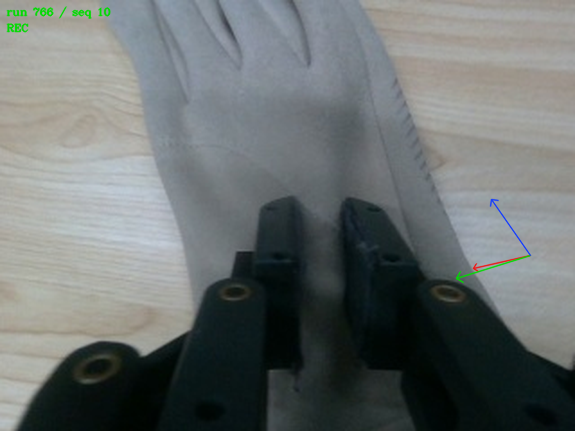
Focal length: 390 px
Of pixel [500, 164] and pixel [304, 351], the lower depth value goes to pixel [304, 351].
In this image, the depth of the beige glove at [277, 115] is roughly 11.8 cm.
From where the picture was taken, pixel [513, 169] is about 12.4 cm away.
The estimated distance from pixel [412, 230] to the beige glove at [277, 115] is 5.2 cm.
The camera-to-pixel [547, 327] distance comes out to 10.6 cm.
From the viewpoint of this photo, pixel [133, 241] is 12.0 cm away.
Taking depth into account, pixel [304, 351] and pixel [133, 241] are 6.5 cm apart.
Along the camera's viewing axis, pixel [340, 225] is 9.9 cm out.
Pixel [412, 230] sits 9.9 cm from the camera.
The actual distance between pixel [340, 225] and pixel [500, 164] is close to 6.3 cm.
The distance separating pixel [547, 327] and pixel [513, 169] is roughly 4.8 cm.
